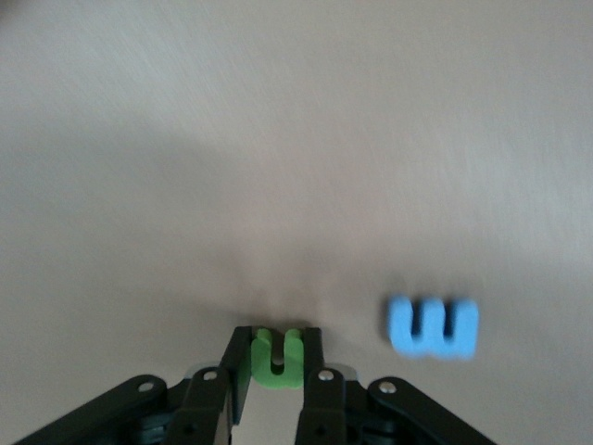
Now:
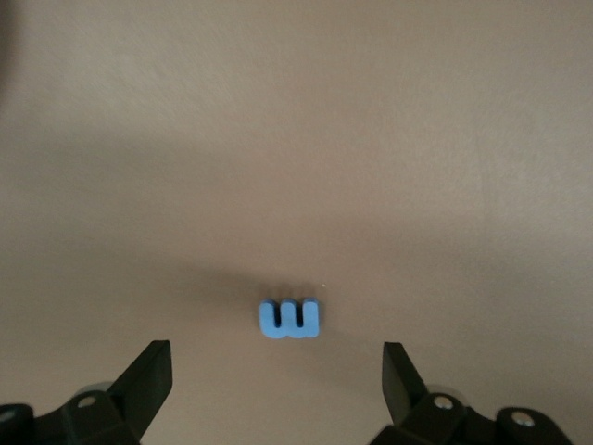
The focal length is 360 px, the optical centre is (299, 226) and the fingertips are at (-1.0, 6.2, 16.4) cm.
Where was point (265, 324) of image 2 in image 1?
[400, 334]
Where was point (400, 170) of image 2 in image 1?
out of view
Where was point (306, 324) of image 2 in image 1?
[459, 338]
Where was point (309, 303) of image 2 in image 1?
[465, 304]
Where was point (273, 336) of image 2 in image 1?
[408, 354]
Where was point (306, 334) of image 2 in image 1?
[456, 354]
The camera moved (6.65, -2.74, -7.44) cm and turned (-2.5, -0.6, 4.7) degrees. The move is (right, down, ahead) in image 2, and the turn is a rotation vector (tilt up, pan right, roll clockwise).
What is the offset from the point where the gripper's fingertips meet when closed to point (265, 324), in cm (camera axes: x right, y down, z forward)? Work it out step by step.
Same point in image 1: (400, 334)
Lens distortion: small
Corrected for the turn = (400, 334) rotated by (2.5, 0.6, -4.7) degrees = (411, 309)
Disparity in x = 411 - 265 = 146 px
Pixels from centre = 411 - 299 = 112 px
Depth = (focal length * move right - pixels from centre * move ahead) / disparity = (360 * 6.65 - 112 * (-7.44)) / 146 = (2394 - (-833.28)) / 146 = 3227.28 / 146 = 22.1 cm
Right of the camera = (x - centre x) * depth / focal length = (265 - 299) * 22.1 / 360 = -2.1 cm
Down from the camera = (y - centre y) * depth / focal length = (324 - 226) * 22.1 / 360 = 6.0 cm
Offset = (right, down, depth) - fingertips = (-2.1, 6.0, 22.1) - (-1.0, 6.2, 16.4) = (-1.1, -0.2, 5.7) cm
Between the fingers? no
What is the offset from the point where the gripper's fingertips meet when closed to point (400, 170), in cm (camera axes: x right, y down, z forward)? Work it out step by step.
Same point in image 1: out of view, so can't triangulate
Depth by eye ~ 21.0 cm
Right of the camera = (x - centre x) * depth / focal length = (400 - 299) * 21.0 / 360 = 5.9 cm
Down from the camera = (y - centre y) * depth / focal length = (170 - 226) * 21.0 / 360 = -3.3 cm
Offset = (right, down, depth) - fingertips = (5.9, -3.3, 21.0) - (-1.0, 6.2, 16.4) = (6.9, -9.5, 4.6) cm
Between the fingers? no
